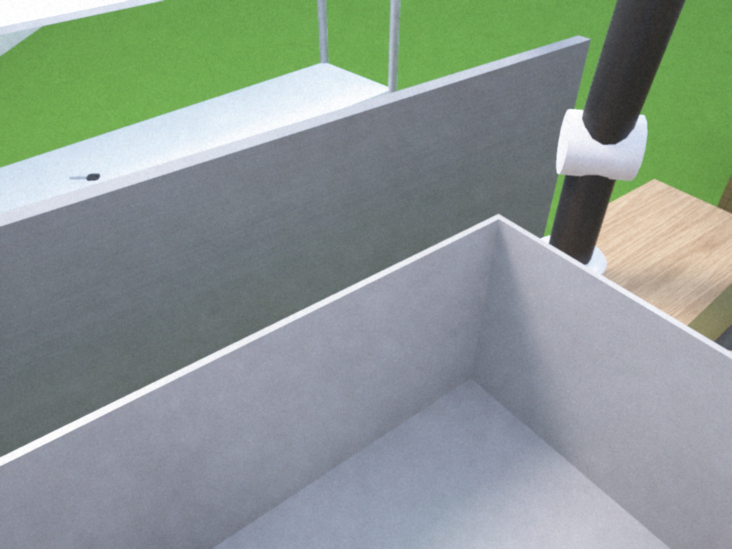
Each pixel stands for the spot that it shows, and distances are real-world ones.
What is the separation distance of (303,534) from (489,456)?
151 mm

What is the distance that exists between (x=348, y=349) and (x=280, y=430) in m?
0.068

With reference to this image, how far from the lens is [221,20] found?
367.3 cm

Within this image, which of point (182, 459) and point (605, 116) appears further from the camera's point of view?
point (605, 116)

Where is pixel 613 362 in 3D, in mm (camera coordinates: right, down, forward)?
(157, 56, 375)

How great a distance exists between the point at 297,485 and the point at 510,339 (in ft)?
0.627

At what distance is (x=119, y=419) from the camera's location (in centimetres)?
28.8

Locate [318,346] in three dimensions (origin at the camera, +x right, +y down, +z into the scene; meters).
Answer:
(-0.029, 0.043, 0.356)

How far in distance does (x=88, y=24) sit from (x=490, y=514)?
401.9cm

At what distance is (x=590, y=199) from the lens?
537mm

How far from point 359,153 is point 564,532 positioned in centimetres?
41.6

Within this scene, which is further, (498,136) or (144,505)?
(498,136)

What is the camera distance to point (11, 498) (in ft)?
0.892

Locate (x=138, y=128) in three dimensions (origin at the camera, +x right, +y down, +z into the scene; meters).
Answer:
(-0.456, -0.293, 1.182)

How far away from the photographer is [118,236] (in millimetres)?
518

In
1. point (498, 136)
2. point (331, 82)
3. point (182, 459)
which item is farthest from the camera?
point (331, 82)

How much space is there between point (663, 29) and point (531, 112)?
0.388 meters

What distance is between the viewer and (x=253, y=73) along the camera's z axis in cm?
298.5

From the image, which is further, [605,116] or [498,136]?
[498,136]

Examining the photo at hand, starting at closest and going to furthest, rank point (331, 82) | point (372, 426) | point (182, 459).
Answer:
point (182, 459) → point (372, 426) → point (331, 82)

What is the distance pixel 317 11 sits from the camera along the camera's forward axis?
382.1 cm

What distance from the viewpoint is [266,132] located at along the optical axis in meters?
0.578

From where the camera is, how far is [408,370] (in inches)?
17.30
